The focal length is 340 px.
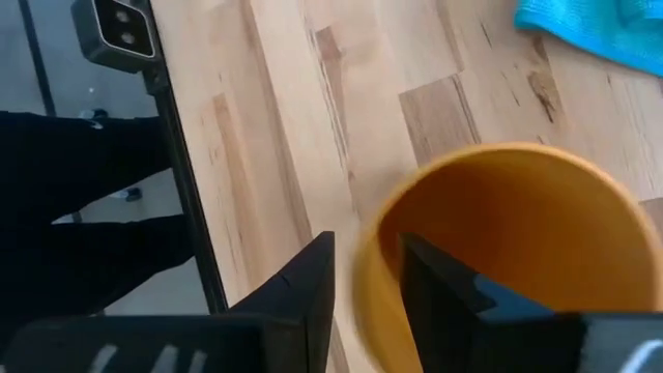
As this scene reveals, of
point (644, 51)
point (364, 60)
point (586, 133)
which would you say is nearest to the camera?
point (644, 51)

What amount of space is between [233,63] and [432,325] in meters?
0.26

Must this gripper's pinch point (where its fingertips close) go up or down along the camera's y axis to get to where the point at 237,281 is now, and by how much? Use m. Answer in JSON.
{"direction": "down", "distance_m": 0.063}

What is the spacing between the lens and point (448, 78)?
0.736 ft

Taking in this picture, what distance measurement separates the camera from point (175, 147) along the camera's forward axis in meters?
0.29

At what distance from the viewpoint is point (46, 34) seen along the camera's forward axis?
1.67 m

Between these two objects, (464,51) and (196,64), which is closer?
(464,51)

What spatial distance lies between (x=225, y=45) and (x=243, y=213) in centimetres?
14.1

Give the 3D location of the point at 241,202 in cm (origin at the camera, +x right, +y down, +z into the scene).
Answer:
(-7.9, 1.3, 28.3)

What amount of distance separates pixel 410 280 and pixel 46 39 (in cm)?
229.7

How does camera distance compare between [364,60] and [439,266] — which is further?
[364,60]

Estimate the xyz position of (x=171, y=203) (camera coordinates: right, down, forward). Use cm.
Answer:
(-69.2, 7.2, 140.6)

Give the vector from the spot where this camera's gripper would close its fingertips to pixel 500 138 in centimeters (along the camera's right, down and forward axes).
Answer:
(9.6, -5.0, 10.8)

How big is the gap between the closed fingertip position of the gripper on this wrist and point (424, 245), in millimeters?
21

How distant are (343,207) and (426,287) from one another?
178 mm

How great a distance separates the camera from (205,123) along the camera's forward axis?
28.8cm

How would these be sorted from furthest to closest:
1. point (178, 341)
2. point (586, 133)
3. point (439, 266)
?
point (586, 133), point (439, 266), point (178, 341)

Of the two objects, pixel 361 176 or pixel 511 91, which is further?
pixel 361 176

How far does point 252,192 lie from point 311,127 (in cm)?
7.4

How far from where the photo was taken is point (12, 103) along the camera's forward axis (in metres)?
1.79

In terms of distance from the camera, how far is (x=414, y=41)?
0.23m

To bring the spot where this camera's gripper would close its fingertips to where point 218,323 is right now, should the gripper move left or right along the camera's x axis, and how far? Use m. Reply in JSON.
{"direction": "left", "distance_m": 0.023}

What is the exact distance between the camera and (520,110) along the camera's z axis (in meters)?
0.21

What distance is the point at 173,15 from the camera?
0.955 feet

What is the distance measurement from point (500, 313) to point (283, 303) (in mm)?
38

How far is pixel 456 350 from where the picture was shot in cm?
6.5

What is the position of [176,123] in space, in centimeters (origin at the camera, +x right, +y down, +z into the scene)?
(-14.1, -5.5, 29.5)
